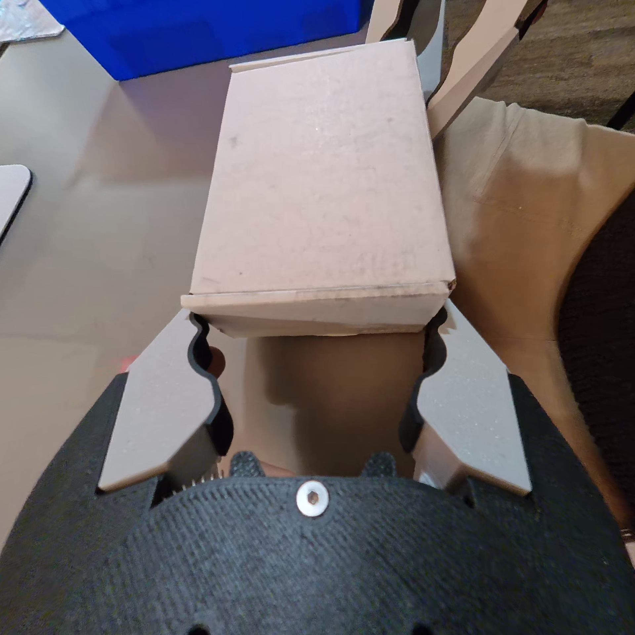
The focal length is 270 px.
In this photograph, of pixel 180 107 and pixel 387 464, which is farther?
pixel 180 107

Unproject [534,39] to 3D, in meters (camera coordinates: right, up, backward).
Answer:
(0.897, 1.148, -1.100)

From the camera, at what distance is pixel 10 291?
9.00 inches

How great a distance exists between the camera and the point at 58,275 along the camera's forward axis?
0.733 ft

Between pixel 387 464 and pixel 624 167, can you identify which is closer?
pixel 387 464

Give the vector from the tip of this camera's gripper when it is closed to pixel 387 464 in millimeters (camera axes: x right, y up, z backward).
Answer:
(15, -47, 94)

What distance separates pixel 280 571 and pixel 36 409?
9.51 inches

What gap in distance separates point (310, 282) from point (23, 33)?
0.628 metres

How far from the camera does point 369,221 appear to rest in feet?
0.358

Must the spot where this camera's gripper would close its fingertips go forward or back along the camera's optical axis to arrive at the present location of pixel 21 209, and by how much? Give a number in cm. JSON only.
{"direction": "forward", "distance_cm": 10.8}

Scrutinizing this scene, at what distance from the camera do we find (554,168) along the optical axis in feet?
0.739

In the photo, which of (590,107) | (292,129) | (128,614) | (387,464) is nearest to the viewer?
(128,614)

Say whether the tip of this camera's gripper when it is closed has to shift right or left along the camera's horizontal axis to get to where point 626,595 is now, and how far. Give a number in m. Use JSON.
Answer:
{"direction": "right", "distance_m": 0.050}

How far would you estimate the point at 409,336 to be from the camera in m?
0.152

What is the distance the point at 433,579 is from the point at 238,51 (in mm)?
381

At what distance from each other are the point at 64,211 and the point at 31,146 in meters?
0.127

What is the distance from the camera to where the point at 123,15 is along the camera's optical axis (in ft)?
0.774

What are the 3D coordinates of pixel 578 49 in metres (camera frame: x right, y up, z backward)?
(1.021, 1.048, -1.041)

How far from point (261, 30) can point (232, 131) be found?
192 mm

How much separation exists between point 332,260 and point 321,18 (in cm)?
26.7

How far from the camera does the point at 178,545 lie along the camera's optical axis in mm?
44

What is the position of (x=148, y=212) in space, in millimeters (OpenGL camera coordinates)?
(-142, 89, -224)

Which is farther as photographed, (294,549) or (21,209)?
(21,209)

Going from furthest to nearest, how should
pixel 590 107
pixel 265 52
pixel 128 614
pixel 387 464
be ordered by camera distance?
1. pixel 590 107
2. pixel 265 52
3. pixel 387 464
4. pixel 128 614

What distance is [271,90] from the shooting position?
14.5cm

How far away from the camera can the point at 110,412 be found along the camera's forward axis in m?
0.070

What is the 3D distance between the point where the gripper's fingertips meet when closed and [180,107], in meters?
0.253
